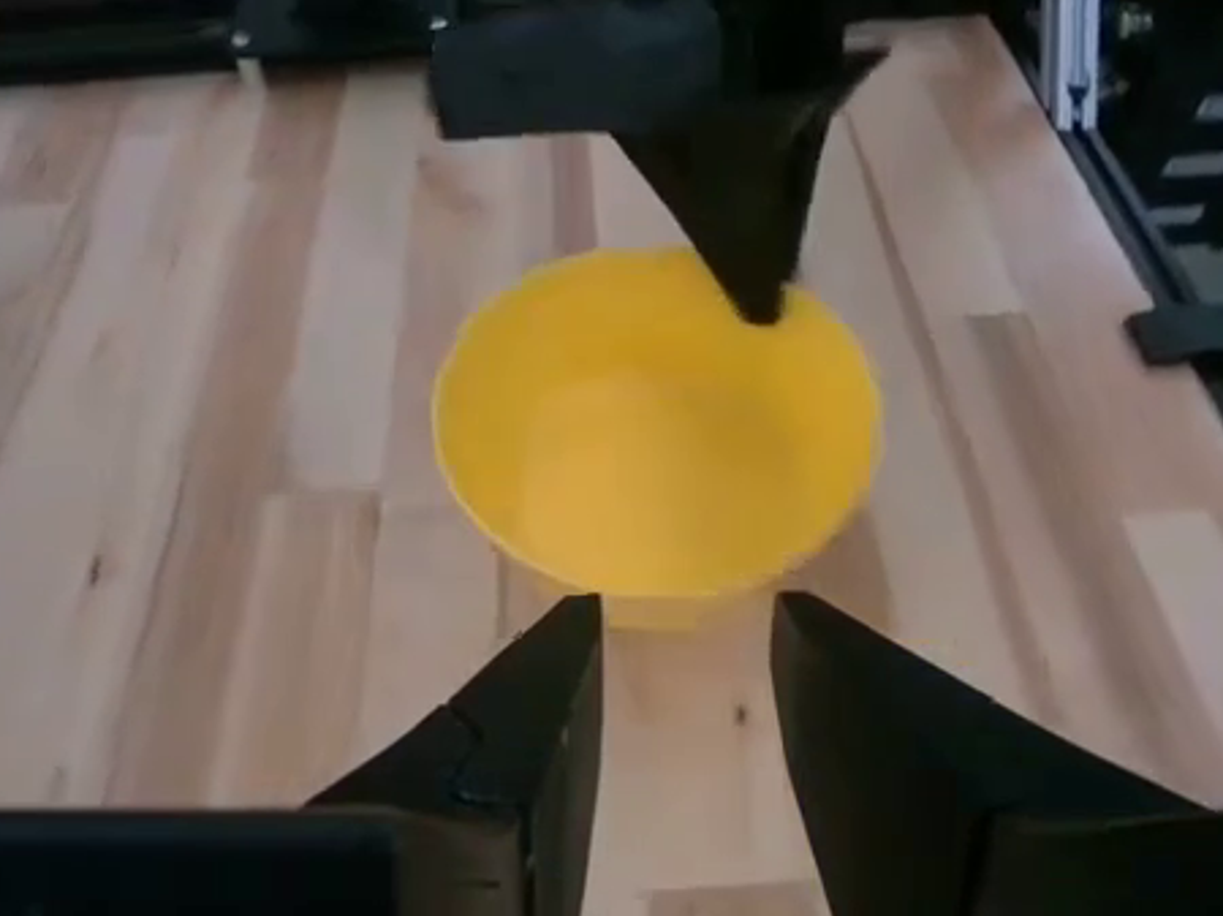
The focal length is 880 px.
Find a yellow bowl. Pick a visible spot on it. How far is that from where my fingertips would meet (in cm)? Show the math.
Where the fingertips would meet: at (696, 639), depth: about 11.0 cm
Yellow bowl: at (659, 444), depth: about 27.8 cm
Ahead = object depth - fingertip depth = 27.8 - 11.0 = 16.8 cm
Right of the fingertips: about 0.4 cm
Down from the fingertips: about -3.2 cm
Straight-line distance = sqrt(ahead^2 + right^2 + down^2) = sqrt(16.8^2 + 0.4^2 + (-3.2)^2) = 17.1 cm
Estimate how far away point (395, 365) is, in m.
0.365
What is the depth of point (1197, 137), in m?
0.552
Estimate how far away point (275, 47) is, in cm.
47.5
